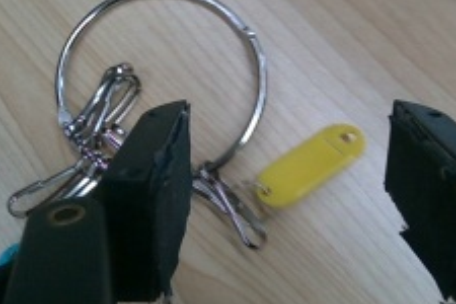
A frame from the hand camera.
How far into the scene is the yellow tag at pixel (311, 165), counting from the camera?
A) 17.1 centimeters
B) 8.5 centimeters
A
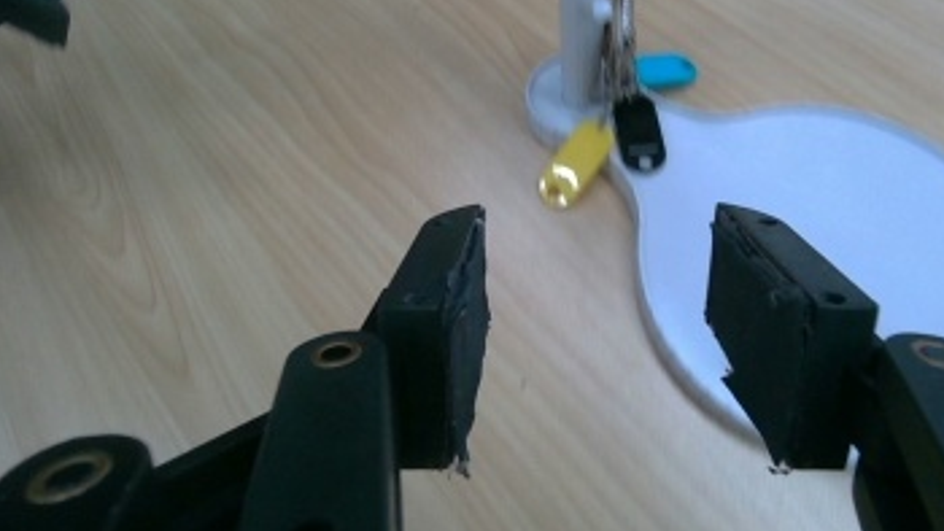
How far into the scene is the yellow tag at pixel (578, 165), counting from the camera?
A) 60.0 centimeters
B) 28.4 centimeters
B
